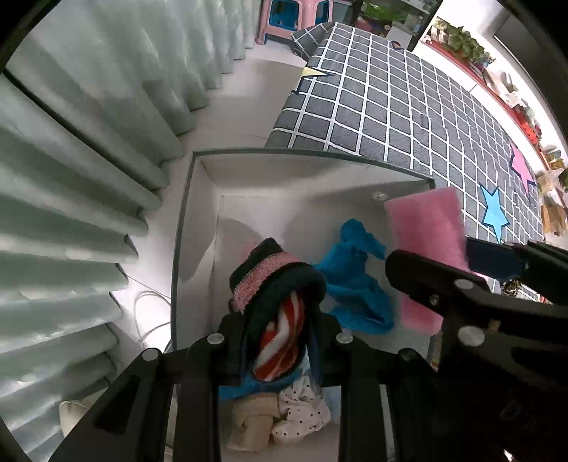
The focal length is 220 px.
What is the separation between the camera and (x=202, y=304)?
184mm

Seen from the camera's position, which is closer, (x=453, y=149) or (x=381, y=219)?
(x=381, y=219)

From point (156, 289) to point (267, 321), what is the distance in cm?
81.3

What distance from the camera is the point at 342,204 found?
233 millimetres

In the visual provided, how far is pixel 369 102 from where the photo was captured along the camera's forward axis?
265mm

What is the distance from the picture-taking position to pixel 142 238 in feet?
2.45

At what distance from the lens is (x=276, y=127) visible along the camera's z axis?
25.3 centimetres

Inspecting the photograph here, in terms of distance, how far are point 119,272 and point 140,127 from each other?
548 millimetres

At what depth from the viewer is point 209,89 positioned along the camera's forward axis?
83.3cm

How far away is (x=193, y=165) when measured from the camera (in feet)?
0.47

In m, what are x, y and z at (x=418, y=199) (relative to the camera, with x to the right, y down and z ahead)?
(0.068, -0.020, 0.090)

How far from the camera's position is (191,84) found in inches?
25.60

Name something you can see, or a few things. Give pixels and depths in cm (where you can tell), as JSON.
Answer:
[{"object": "blue cloth", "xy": [355, 284], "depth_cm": 19.9}, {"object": "rolled sock", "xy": [280, 302], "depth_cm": 8.5}, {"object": "pink foam sponge", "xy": [426, 245], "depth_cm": 8.7}, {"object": "grey-green curtain", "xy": [78, 177]}, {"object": "pink stool", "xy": [284, 16]}, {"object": "polka-dot cloth", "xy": [300, 414], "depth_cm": 15.5}]

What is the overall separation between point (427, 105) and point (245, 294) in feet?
1.44

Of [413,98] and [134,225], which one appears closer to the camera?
[413,98]

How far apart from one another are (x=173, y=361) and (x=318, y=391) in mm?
176

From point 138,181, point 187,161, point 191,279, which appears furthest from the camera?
point 187,161

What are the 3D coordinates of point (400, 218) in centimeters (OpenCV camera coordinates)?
(5.7, -1.1, 9.3)
